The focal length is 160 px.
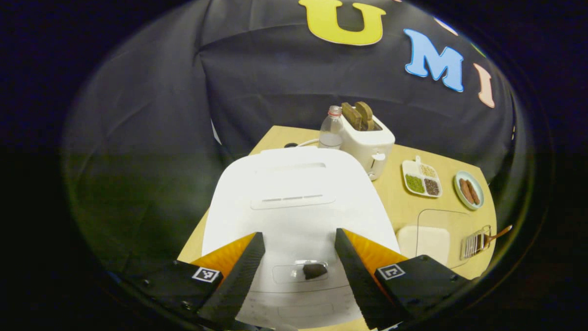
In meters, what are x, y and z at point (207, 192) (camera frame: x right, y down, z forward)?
(-0.519, 0.179, 0.829)

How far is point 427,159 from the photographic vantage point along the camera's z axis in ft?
1.68

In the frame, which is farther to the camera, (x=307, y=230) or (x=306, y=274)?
(x=307, y=230)

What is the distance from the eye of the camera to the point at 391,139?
1.176 ft

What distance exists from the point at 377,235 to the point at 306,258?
0.09 metres

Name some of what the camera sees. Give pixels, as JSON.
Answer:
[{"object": "wooden spoon", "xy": [503, 231]}, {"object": "chopstick holder", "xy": [476, 241]}, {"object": "white rice cooker", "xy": [297, 204]}, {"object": "rice container", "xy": [438, 236]}]

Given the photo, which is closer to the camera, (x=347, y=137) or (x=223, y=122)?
(x=347, y=137)

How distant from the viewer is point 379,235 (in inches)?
5.91

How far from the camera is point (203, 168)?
778 millimetres

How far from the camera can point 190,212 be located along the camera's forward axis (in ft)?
2.31

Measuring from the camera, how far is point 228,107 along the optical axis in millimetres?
750

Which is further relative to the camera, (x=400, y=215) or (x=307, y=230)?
(x=400, y=215)

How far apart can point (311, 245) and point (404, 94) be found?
74.4 centimetres

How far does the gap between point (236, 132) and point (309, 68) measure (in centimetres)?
57.7

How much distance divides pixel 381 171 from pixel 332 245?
37.8 cm

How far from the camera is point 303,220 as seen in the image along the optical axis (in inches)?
7.07

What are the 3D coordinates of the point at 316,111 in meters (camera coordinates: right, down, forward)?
(0.101, -0.280, 0.679)

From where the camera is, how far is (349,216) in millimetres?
176
